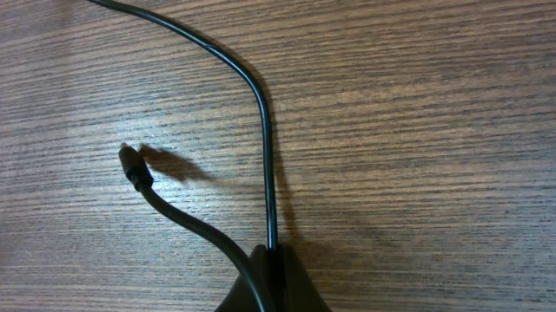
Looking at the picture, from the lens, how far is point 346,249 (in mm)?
96

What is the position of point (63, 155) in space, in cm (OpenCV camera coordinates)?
(-9.2, 0.0, 12.2)

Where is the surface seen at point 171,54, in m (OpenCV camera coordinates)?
(-0.041, -0.041, 0.112)

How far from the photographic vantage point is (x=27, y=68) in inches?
5.02

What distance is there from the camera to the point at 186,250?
108 millimetres

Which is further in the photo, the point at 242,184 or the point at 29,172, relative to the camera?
the point at 29,172

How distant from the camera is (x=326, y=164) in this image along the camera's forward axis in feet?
0.322

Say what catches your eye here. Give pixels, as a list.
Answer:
- thin cable strand (263, 103)

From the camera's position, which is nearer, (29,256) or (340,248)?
(340,248)

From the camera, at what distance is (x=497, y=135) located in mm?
87

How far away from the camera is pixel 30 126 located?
0.126m

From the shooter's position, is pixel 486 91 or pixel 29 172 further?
pixel 29 172

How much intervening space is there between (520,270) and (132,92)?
15.0cm

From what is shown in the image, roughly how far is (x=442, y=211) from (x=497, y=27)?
6.1 centimetres

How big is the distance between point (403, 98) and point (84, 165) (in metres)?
0.129

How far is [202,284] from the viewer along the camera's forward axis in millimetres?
107

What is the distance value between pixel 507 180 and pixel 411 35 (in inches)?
2.17

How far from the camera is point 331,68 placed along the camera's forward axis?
9.8 cm
